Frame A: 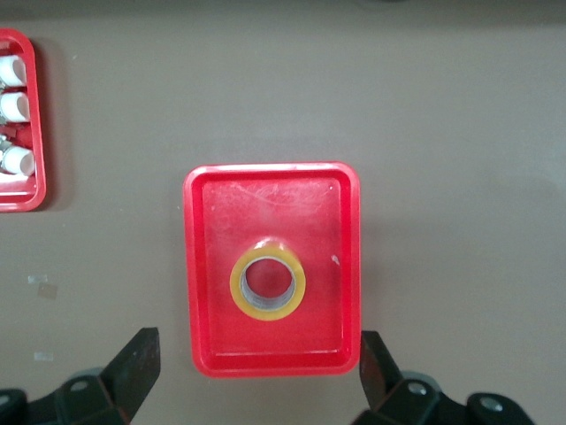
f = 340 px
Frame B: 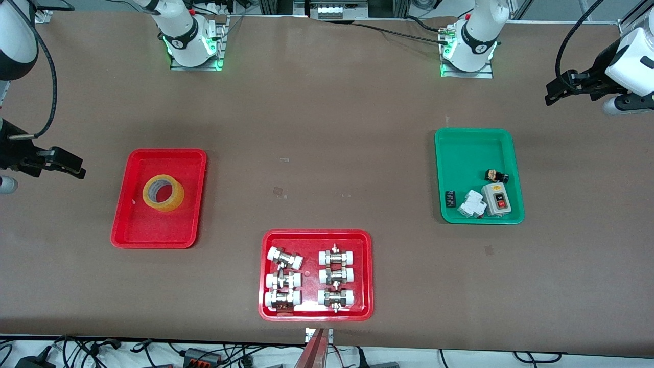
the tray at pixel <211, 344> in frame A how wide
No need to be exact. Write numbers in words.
two hundred sixty-four millimetres
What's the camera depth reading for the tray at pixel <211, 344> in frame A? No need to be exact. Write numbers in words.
five hundred fifty-nine millimetres
